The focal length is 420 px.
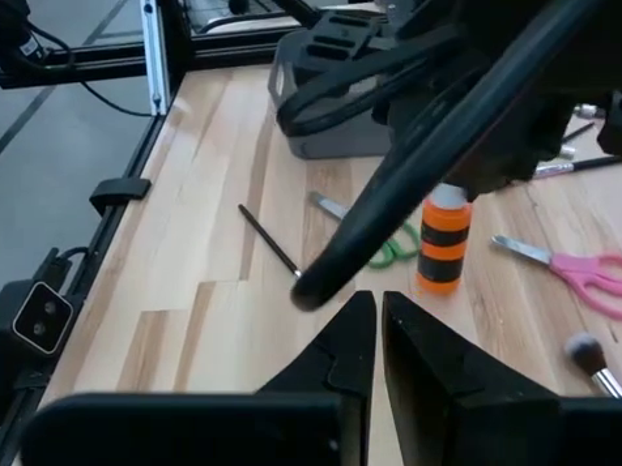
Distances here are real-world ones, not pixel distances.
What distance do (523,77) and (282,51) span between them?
1.439ft

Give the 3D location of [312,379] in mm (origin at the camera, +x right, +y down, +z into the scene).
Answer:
(0, 22, 62)

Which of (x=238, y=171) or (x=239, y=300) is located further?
(x=238, y=171)

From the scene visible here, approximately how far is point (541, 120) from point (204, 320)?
283 mm

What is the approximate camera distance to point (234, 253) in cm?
38.6

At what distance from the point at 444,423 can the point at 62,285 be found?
0.373m

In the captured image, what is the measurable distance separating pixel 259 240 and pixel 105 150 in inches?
73.12

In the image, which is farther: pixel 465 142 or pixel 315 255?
pixel 315 255

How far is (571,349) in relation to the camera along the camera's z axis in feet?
0.890

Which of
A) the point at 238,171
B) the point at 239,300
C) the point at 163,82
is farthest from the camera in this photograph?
the point at 163,82

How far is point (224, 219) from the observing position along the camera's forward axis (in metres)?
0.416

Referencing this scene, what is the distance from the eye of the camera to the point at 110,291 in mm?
377

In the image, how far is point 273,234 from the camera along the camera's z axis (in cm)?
39.6

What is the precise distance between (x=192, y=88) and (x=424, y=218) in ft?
1.422

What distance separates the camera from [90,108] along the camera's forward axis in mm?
2253

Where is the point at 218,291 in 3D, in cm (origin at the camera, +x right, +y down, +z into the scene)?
(-7.7, 4.9, 36.1)

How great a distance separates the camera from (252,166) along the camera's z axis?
46.6cm

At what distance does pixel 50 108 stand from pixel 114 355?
2.425m

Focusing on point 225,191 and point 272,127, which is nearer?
point 225,191

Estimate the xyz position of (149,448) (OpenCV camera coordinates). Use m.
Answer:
(-0.014, 0.019, 0.037)

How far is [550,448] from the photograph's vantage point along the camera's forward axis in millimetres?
35

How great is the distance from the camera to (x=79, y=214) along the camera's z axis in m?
1.700

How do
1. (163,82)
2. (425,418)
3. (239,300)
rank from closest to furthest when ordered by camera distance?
(425,418) < (239,300) < (163,82)
